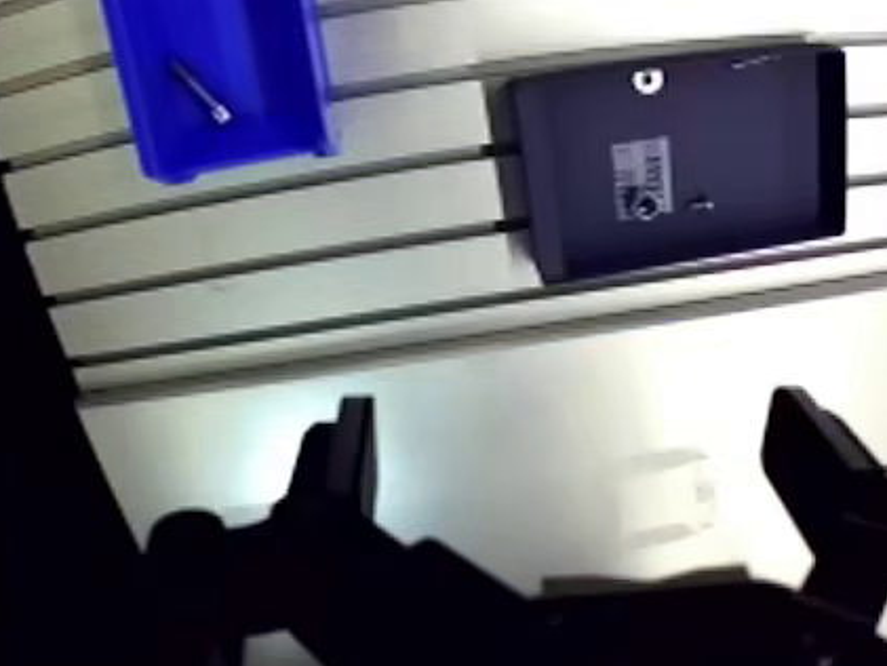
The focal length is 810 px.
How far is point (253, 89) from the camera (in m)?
0.454
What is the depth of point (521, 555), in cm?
62.1
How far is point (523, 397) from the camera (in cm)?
55.2
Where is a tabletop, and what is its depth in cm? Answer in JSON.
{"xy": [283, 230], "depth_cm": 50.0}
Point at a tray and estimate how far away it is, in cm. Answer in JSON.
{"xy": [767, 148], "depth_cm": 47.7}
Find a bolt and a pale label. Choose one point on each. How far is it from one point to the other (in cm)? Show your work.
Bolt: at (196, 93), depth ≈ 44.7 cm
Pale label: at (637, 178), depth ≈ 48.5 cm
Gap in the image plane ≈ 26.8 cm
Depth gap = 48.5 - 44.7 = 3.8 cm
Straight-line distance = sqrt(gap in the image plane^2 + depth gap^2) = sqrt(26.8^2 + 3.8^2) = 27.1 cm
